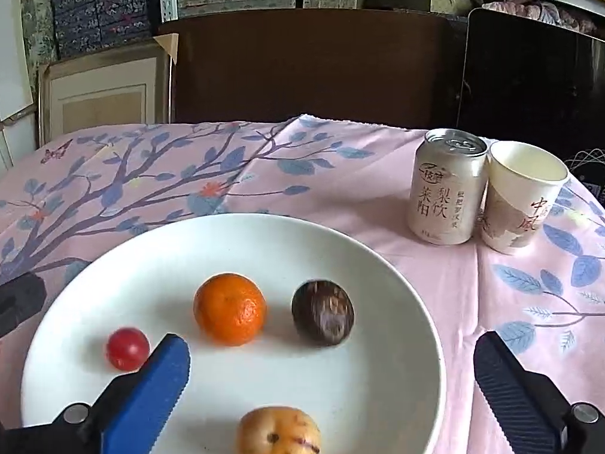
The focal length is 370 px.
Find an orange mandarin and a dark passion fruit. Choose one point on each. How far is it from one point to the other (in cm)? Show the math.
Orange mandarin: pixel (230, 308), depth ≈ 20.4 cm
Dark passion fruit: pixel (322, 312), depth ≈ 21.5 cm
Offset in the image plane ≈ 5.3 cm
Depth offset = 21.5 - 20.4 = 1.1 cm
Distance = √(offset in the image plane² + depth offset²) = √(5.3² + 1.1²) = 5.4 cm
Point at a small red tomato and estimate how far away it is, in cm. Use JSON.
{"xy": [127, 349], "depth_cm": 18.6}
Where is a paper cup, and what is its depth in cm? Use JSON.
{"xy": [521, 198], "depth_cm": 26.3}
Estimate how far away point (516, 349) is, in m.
0.222
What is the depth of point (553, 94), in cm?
82.1
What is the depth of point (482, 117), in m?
0.906
